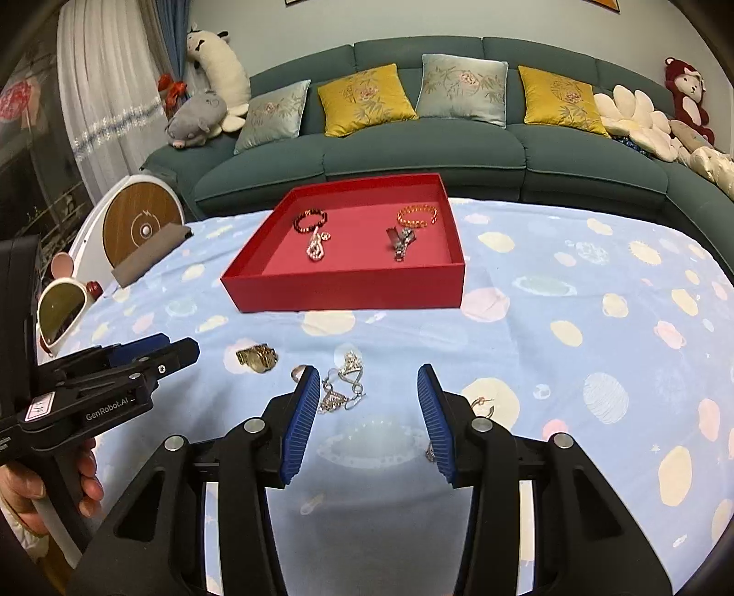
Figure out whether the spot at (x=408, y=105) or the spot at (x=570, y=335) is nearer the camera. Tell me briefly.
The spot at (x=570, y=335) sits closer.
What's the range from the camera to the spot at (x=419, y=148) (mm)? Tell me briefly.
The spot at (x=419, y=148) sits about 828 mm away.
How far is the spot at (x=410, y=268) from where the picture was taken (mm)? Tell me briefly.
Somewhere near 227 mm.
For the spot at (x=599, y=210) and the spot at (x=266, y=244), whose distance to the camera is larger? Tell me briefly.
The spot at (x=599, y=210), I'd say.
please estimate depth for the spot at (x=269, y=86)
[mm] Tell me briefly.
Roughly 1301 mm from the viewpoint.
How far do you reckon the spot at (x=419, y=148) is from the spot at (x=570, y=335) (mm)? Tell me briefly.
Straight line: 817 mm.
